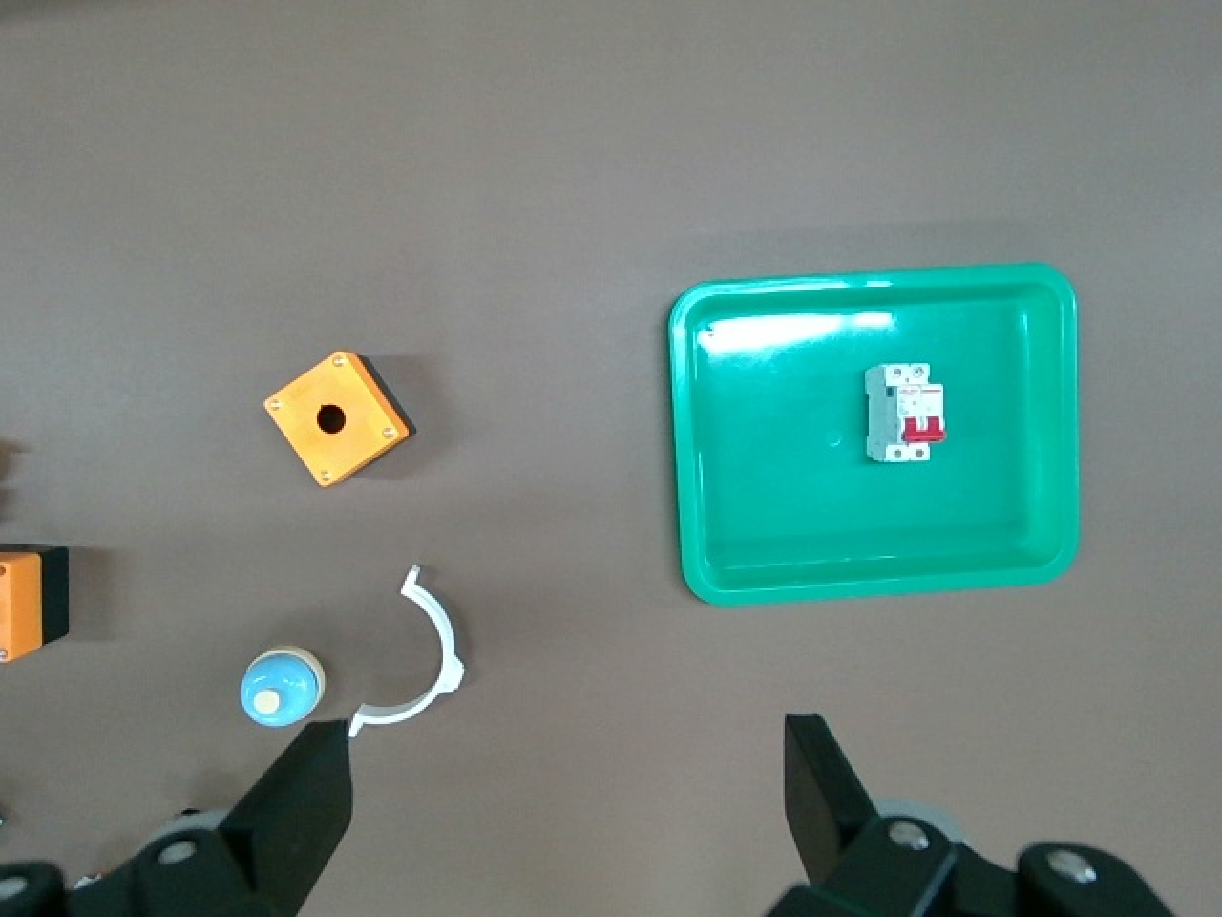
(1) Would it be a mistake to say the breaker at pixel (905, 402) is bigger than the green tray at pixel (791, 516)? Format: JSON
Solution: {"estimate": "yes"}
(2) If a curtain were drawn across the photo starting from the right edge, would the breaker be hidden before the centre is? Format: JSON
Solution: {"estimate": "yes"}
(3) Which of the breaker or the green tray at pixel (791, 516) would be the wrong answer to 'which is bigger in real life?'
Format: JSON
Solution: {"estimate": "the breaker"}
